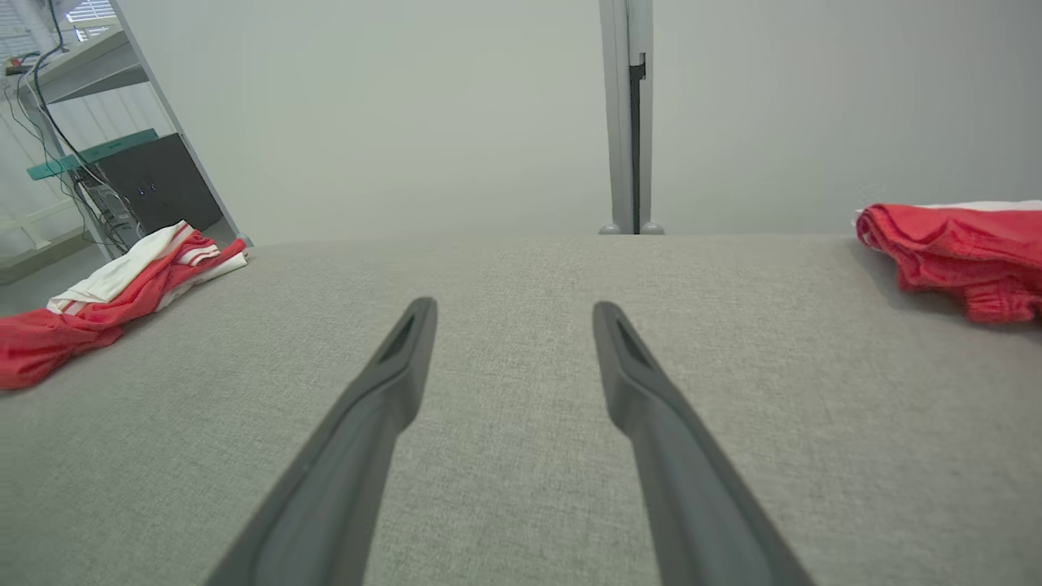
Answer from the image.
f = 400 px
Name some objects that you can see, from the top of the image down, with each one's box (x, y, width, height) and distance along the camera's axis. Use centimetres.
- white partition panel: [652, 0, 390, 234]; 51.5 cm
- white partition panel: [118, 0, 493, 244]; 76.9 cm
- black computer case: [92, 133, 130, 101]; 175.3 cm

